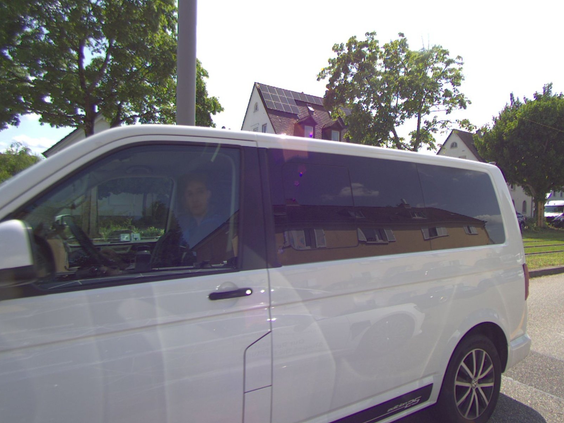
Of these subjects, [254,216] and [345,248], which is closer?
[254,216]

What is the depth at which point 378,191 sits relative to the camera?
82.1 inches

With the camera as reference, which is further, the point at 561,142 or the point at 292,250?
the point at 561,142

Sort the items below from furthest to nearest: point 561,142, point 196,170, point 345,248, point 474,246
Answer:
point 561,142 → point 474,246 → point 345,248 → point 196,170

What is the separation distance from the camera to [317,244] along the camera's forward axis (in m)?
2.01

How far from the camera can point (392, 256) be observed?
2.06 m

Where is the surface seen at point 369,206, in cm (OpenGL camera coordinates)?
(52, 3, -207)

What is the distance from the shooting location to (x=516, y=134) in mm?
27443

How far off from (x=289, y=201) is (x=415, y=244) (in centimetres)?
84

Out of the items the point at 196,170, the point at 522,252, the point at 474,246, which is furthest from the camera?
the point at 522,252

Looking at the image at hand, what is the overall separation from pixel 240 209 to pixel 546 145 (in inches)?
1272

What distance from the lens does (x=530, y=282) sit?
2.79 metres

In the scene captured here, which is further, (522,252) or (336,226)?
(522,252)

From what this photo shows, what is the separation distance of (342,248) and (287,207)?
1.40 ft

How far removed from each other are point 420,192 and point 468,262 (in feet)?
1.91

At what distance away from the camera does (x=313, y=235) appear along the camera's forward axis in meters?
2.13

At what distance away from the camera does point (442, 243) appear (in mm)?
2214

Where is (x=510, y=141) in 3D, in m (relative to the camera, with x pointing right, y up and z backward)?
(18.25, 5.36, -27.42)

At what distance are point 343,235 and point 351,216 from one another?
109 millimetres

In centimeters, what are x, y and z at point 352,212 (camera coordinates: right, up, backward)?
(40, 0, -195)

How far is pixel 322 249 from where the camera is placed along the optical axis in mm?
2051

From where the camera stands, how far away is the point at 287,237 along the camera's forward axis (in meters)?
2.35

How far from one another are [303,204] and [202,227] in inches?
40.2
